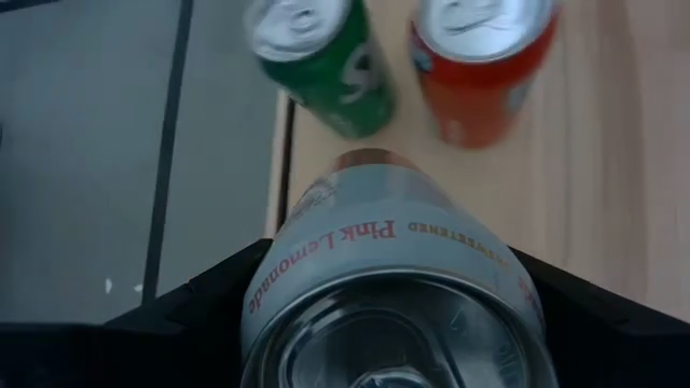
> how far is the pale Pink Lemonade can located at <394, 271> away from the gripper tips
5.4 centimetres
